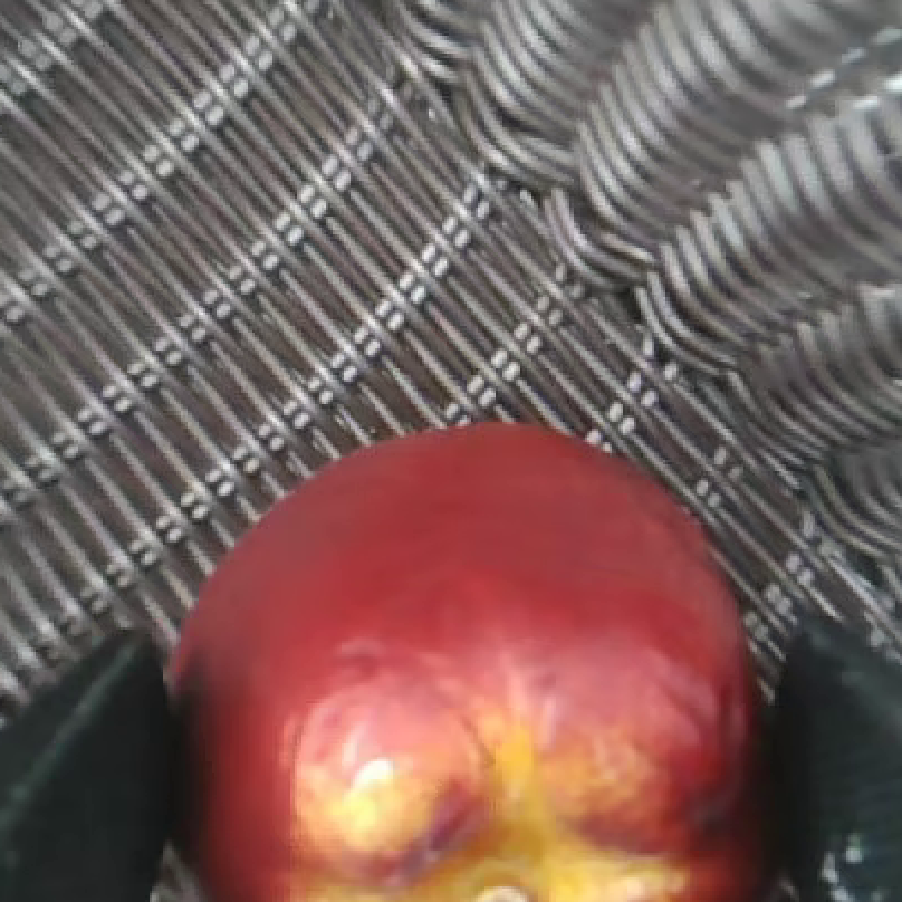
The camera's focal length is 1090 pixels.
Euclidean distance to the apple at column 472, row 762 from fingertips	2.7 cm
